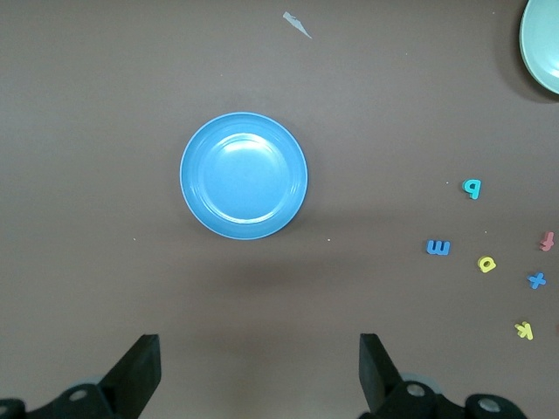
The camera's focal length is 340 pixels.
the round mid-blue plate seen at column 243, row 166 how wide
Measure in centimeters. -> 19.7 cm
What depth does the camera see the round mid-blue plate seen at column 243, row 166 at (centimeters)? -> 53.9 cm
